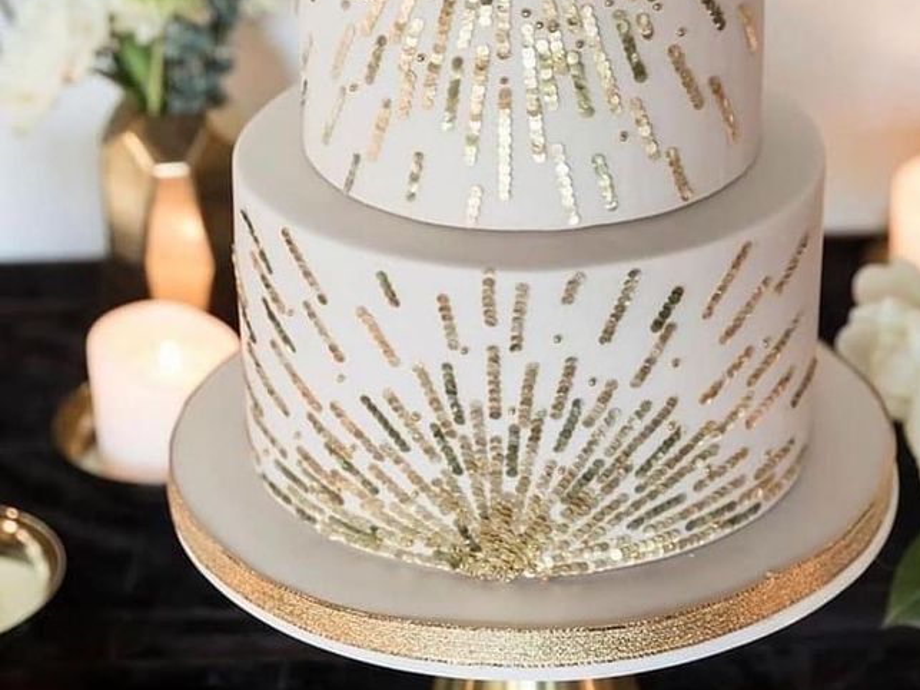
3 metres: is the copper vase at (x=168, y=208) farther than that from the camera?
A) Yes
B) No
B
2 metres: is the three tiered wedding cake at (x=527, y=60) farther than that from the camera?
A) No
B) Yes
A
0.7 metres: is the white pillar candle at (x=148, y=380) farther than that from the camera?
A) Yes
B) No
A
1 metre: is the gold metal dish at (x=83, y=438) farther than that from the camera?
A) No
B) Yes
B
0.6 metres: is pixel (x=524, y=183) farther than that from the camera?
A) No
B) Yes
B
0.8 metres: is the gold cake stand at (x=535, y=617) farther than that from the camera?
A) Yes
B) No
A
